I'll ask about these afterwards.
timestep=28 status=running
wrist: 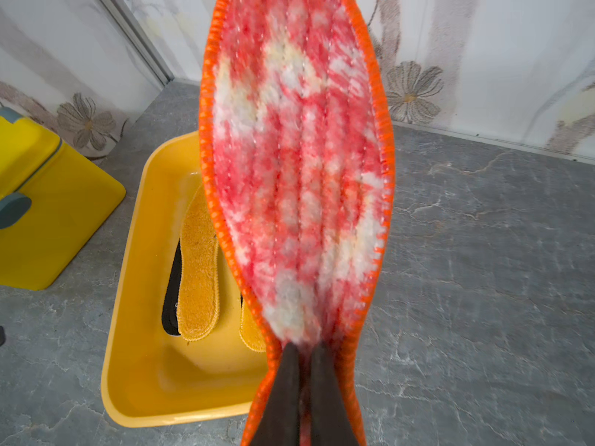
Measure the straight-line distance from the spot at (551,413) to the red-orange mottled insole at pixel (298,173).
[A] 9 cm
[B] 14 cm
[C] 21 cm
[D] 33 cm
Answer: [D]
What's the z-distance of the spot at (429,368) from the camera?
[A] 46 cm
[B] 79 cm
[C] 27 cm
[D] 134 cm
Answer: [C]
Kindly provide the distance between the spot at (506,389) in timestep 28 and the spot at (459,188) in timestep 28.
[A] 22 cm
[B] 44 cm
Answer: [A]
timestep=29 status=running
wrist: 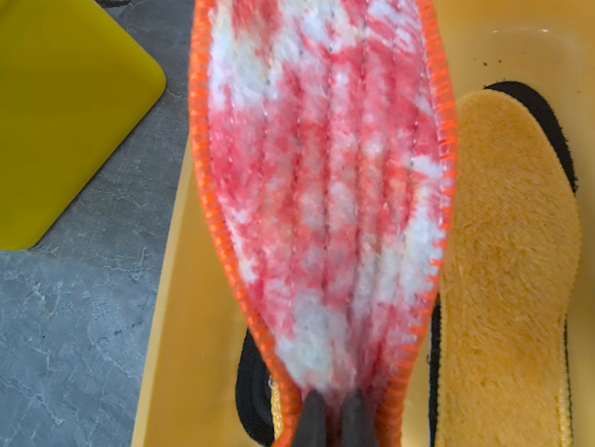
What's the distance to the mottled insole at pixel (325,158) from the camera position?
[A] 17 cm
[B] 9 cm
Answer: [B]
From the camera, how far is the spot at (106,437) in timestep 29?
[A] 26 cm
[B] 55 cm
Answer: [A]
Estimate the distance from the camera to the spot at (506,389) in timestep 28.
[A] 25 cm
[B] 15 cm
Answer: [A]
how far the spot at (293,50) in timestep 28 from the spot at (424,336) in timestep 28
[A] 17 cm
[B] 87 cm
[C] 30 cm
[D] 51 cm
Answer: [C]
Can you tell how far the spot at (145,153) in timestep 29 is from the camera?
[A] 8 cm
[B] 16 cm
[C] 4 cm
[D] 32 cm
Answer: [D]
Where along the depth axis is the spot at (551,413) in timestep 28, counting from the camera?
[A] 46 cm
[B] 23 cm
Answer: [B]
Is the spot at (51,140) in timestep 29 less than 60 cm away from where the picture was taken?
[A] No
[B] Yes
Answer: [B]
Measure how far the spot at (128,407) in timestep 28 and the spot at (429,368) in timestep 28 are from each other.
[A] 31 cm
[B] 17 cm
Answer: [A]
